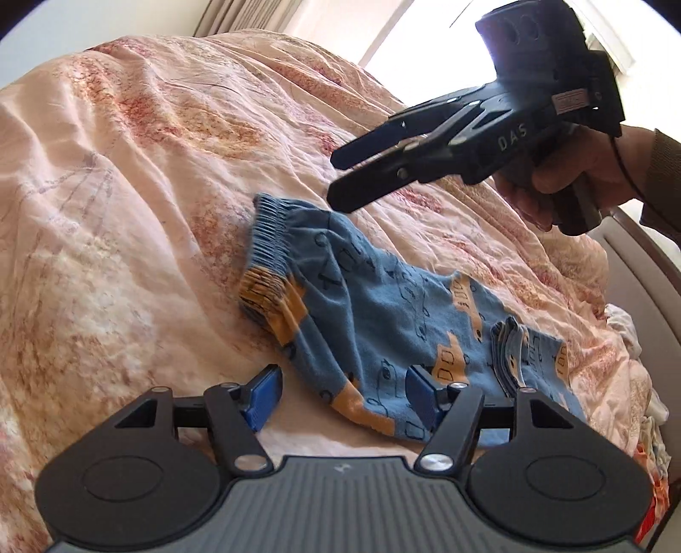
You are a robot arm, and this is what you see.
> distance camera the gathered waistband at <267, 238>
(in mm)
~179 mm.
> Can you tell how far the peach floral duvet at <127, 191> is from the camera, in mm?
~153 mm.
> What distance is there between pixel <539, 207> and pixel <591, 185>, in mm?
~43 mm.
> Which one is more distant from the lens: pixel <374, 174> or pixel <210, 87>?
Pixel <210, 87>.
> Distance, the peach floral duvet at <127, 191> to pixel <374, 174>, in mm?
~148 mm.
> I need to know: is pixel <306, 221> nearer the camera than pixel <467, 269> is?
Yes.
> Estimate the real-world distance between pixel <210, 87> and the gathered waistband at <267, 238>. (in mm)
~312 mm.
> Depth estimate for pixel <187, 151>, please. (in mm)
~223 mm.
